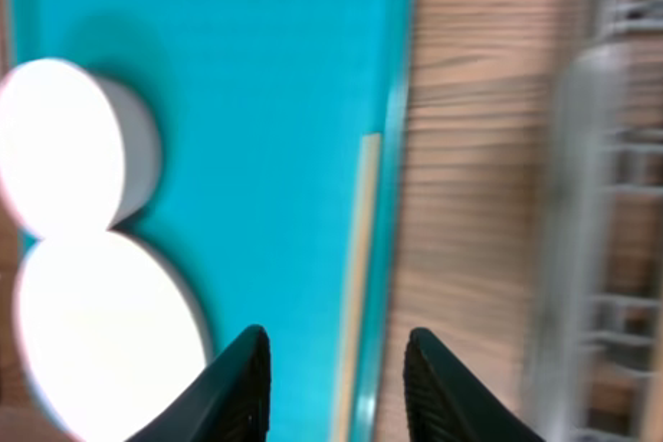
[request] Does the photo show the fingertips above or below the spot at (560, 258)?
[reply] In the photo, the fingertips are below the spot at (560, 258).
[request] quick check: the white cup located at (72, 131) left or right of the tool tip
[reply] Easy: left.
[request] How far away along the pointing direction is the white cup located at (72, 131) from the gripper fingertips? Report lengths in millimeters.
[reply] 220 millimeters ahead.
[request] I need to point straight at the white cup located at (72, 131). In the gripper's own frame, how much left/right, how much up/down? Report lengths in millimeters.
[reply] It's 176 millimeters left and 27 millimeters down in the gripper's frame.
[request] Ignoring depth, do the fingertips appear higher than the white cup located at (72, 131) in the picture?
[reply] No.
